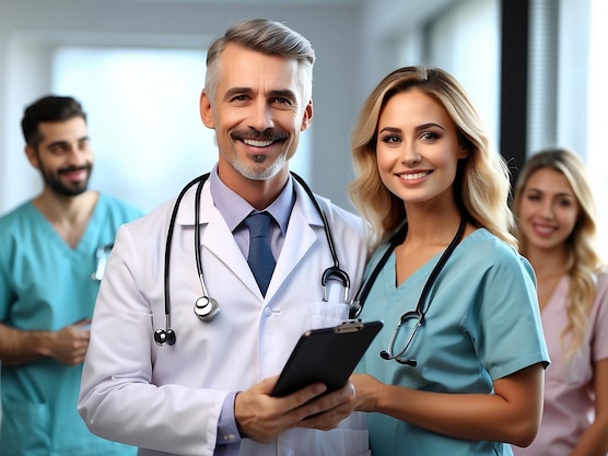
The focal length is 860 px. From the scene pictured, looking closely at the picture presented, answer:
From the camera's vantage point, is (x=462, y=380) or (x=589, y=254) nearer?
(x=462, y=380)

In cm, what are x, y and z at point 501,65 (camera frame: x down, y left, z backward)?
(-65, -78, -341)

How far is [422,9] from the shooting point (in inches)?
180

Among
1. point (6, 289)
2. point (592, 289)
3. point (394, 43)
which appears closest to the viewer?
point (592, 289)

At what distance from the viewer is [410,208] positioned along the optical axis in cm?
183

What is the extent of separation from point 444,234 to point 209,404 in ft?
1.97

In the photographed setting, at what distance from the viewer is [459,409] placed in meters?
1.61

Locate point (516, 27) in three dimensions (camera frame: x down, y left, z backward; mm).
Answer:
(-785, -835, -3368)

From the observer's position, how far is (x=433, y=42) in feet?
16.1

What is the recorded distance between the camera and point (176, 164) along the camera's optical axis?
19.1 feet

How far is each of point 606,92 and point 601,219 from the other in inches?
17.5

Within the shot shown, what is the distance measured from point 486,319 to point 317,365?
0.40m

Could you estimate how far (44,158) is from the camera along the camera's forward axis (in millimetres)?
2978

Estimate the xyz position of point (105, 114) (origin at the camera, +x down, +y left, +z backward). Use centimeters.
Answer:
(-76, 132, -571)

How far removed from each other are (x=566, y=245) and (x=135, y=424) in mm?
1487

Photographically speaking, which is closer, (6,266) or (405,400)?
(405,400)

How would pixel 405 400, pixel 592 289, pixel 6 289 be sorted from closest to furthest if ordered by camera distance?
pixel 405 400, pixel 592 289, pixel 6 289

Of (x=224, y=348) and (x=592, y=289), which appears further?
(x=592, y=289)

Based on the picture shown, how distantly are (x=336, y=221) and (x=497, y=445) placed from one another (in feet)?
1.93

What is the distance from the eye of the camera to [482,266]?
1.66 metres

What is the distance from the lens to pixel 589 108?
3150 mm

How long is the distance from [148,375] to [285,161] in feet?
1.70

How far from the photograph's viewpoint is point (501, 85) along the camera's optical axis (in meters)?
3.40
